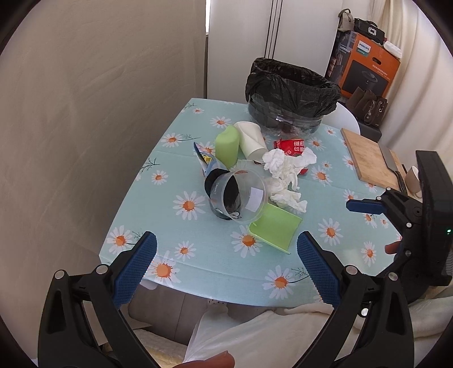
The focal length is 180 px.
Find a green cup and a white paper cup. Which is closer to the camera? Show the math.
Green cup: pixel (226, 146), depth ≈ 34.5 cm
White paper cup: pixel (252, 139), depth ≈ 38.3 cm
Depths: 34.5 < 38.3
Closer: green cup
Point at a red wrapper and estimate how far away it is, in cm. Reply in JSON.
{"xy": [292, 146], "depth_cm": 43.6}
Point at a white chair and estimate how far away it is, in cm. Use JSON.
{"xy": [347, 119], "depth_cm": 57.2}
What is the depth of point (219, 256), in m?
0.284
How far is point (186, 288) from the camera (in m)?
0.246
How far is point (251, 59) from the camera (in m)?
1.141
